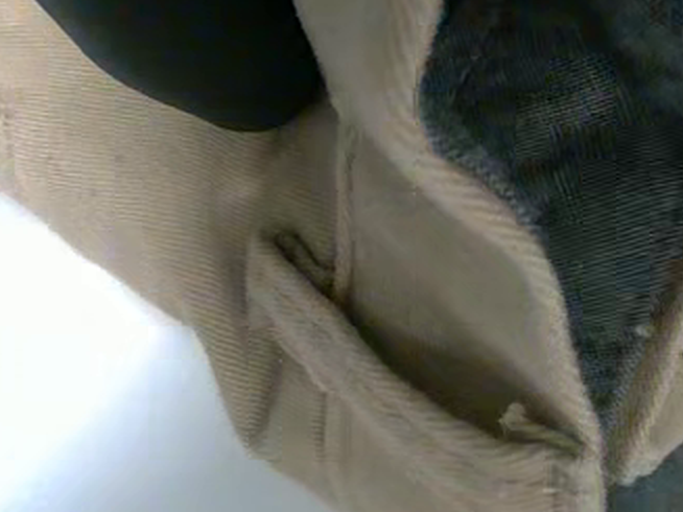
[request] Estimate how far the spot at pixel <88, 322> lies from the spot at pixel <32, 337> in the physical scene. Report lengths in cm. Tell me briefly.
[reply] It comes to 0.9 cm.
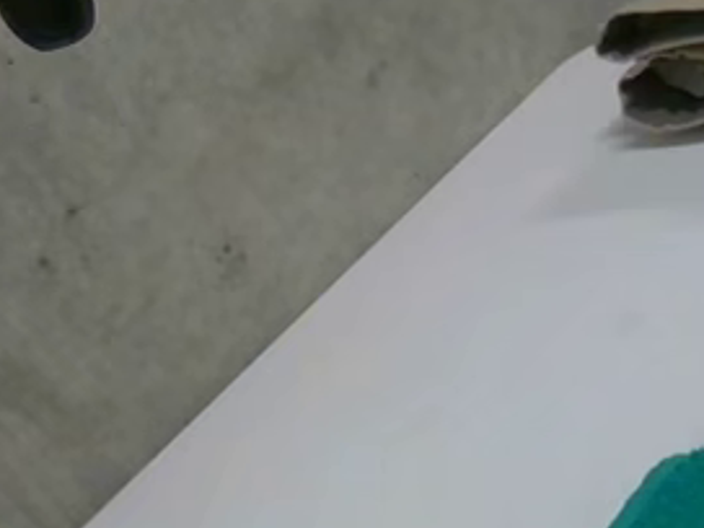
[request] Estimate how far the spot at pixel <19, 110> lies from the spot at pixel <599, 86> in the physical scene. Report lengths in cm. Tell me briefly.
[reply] It comes to 45.8 cm.
